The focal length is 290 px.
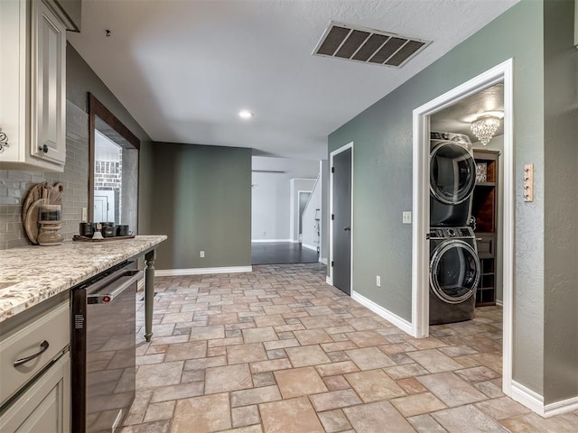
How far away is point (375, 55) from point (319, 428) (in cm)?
250

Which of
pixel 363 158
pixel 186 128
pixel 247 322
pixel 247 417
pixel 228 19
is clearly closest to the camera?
pixel 247 417

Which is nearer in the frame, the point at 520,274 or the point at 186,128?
the point at 520,274

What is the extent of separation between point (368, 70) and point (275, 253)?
19.4 ft

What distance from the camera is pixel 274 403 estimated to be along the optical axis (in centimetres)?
165

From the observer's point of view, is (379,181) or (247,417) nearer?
(247,417)

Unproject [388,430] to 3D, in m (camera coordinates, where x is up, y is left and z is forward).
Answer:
(-1.08, -0.50, 1.45)

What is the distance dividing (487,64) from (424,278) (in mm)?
1694

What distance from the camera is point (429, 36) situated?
6.55 feet

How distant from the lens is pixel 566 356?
5.36ft

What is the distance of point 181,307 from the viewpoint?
3322mm

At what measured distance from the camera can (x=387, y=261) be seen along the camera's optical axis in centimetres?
299

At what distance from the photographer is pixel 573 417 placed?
1570mm

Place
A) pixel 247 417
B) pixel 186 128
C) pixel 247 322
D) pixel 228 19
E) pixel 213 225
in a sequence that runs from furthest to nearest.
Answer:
pixel 213 225 → pixel 186 128 → pixel 247 322 → pixel 228 19 → pixel 247 417

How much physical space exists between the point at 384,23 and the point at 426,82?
0.80 m

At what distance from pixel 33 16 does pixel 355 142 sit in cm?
311

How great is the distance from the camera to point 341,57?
7.36ft

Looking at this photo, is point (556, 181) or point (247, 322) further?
point (247, 322)

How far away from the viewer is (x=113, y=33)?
196cm

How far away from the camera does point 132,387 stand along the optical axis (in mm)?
1579

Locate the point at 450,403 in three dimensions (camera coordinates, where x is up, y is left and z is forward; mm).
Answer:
(-1082, -931, 1660)

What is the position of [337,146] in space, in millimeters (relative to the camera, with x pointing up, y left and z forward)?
(1032, -712, 4238)

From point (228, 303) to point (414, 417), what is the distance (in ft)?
7.81
